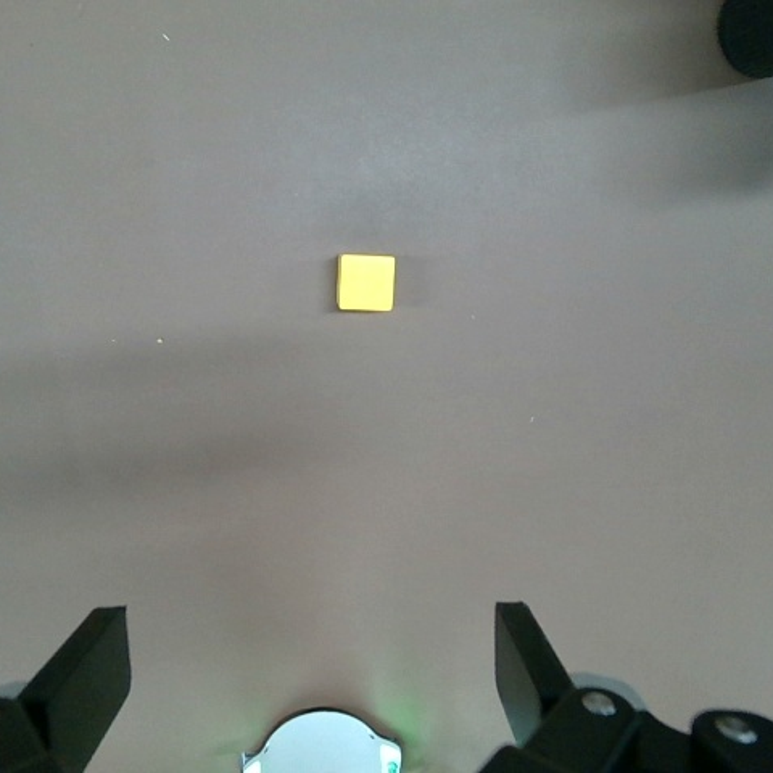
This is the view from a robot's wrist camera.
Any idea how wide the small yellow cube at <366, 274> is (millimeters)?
Around 51 mm across.
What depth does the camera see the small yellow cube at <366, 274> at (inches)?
The small yellow cube at <366, 274> sits about 22.6 in away.
